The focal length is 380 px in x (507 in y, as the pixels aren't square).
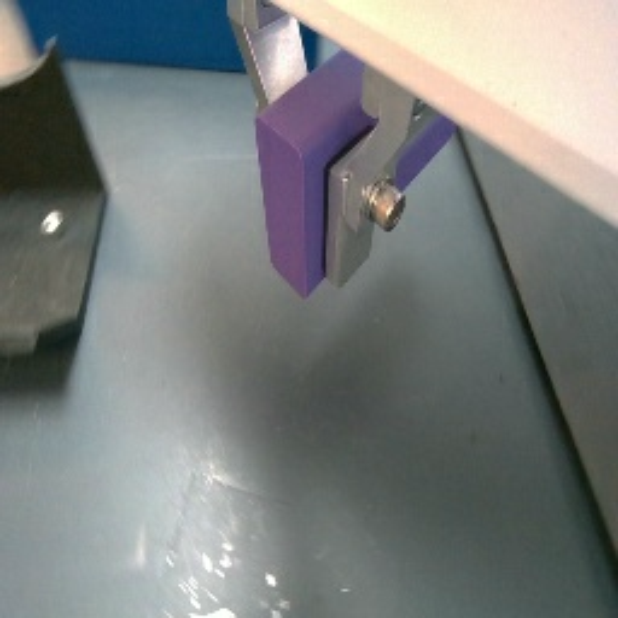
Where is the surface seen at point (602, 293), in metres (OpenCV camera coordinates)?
(0.153, -0.006, 0.190)

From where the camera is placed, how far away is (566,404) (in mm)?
190

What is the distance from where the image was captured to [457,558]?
166 mm

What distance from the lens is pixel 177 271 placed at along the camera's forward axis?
219mm

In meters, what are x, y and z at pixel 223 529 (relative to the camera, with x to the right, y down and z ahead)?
(-0.034, 0.073, 0.164)

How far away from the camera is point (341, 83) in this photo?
121 millimetres

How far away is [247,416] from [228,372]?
0.068ft

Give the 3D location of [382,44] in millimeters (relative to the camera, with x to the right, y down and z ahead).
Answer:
(16, -39, 73)

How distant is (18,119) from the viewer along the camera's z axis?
197 mm

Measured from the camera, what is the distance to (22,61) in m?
0.293

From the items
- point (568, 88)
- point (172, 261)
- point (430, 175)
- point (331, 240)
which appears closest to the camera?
point (568, 88)

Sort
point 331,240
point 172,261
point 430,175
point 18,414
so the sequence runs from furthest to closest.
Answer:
point 430,175 → point 172,261 → point 18,414 → point 331,240

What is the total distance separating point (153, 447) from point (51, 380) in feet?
0.198

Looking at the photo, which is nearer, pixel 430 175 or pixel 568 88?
pixel 568 88

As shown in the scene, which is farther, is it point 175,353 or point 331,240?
point 175,353

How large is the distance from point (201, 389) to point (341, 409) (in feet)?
0.234

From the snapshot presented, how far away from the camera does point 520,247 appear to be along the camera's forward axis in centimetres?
22.7

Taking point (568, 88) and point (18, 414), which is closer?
point (568, 88)

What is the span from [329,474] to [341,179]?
4.23 inches

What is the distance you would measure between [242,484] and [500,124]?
0.151 m

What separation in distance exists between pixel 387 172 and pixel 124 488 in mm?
150

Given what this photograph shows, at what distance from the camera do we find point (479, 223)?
25.3cm

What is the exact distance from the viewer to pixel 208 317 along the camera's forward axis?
208 mm
